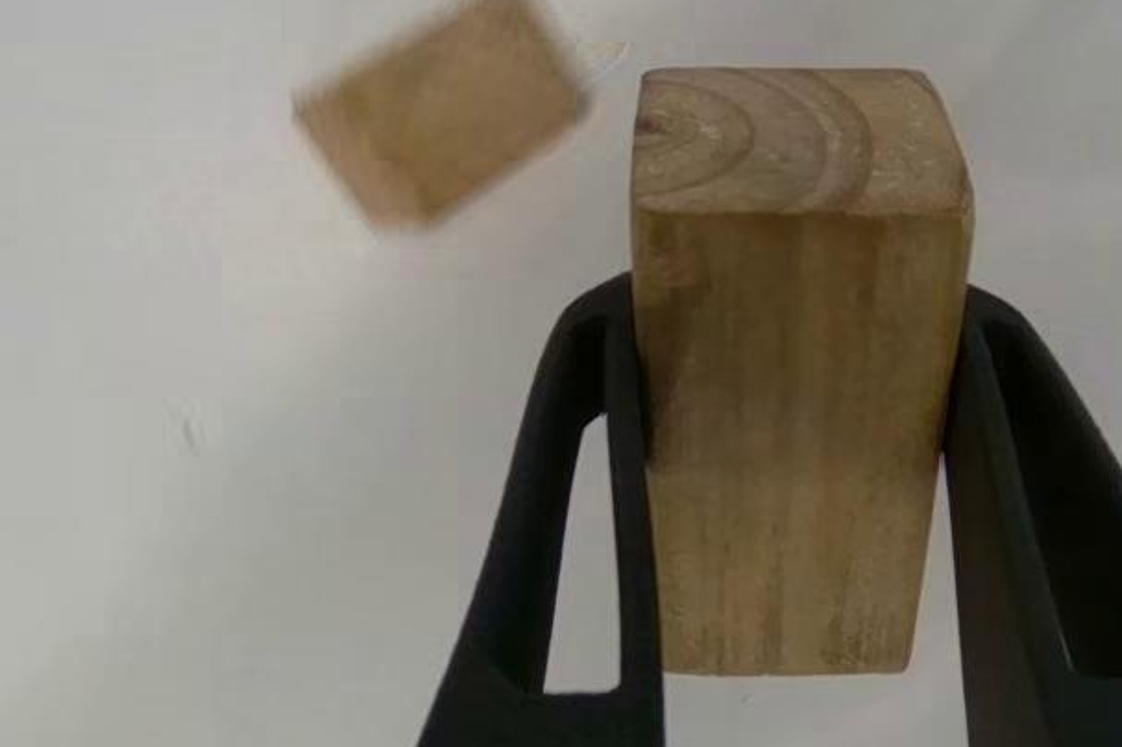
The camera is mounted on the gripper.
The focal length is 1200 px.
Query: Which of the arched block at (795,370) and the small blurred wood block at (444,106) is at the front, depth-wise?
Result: the arched block
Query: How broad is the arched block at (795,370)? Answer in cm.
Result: about 3 centimeters
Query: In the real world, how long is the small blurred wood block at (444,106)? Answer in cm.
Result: about 5 centimeters
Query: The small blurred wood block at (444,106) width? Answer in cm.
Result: about 3 centimeters
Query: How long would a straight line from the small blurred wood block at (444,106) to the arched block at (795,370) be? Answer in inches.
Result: about 4 inches
